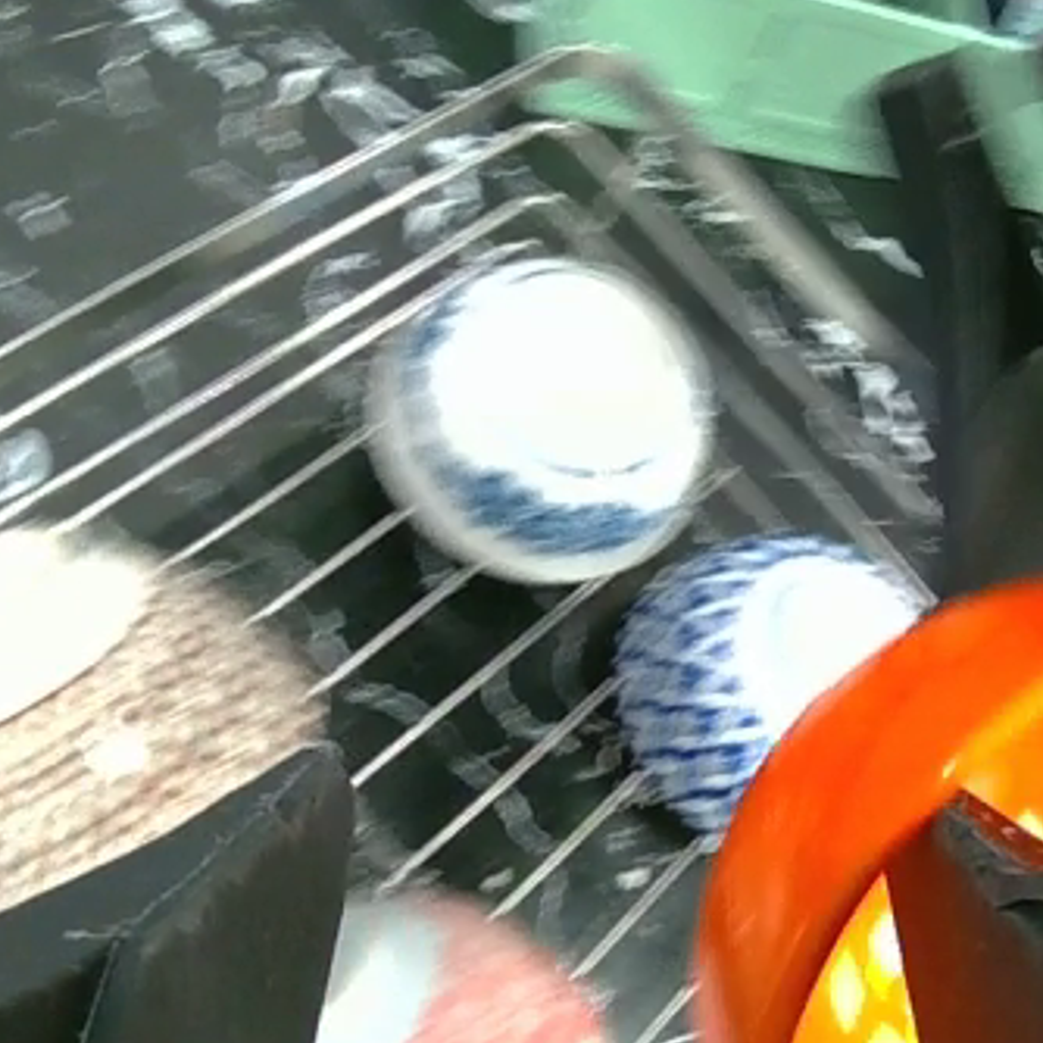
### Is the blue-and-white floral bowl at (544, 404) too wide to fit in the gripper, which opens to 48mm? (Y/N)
Y

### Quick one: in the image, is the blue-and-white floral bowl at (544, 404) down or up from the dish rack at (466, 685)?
up

